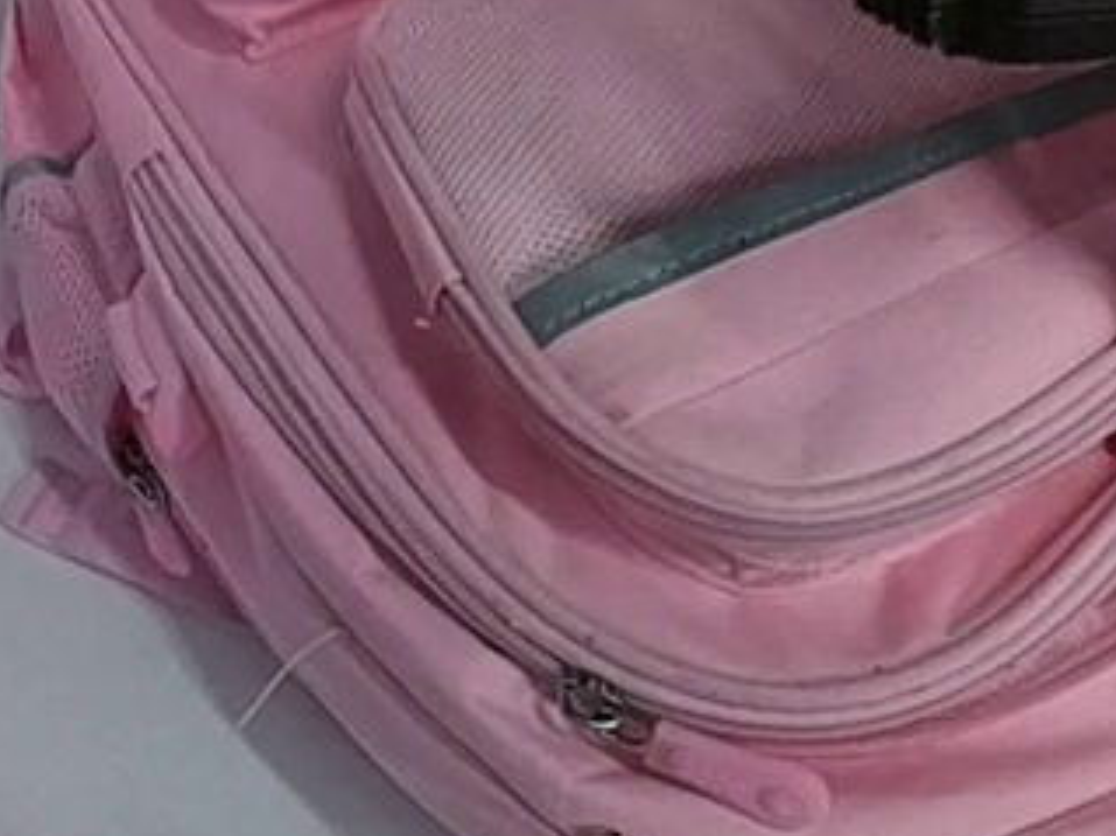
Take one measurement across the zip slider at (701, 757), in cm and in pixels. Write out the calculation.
Real span ≈ 4.9 cm
Opposite edges: (557, 690), (823, 815)
Span in the image = sqrt((823 - 557)^2 + (815 - 690)^2) = 294 px
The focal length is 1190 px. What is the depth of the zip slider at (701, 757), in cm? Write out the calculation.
Distance from the camera = focal length * real span / span in the image = 1190 * 4.9 / 294 = 19.8 cm
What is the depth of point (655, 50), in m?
0.217
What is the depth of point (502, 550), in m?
0.190
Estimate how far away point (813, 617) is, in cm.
18.7
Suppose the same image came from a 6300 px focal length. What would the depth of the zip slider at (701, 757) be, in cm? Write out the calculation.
Distance from the camera = focal length * real span / span in the image = 6300 * 4.9 / 294 = 105.0 cm
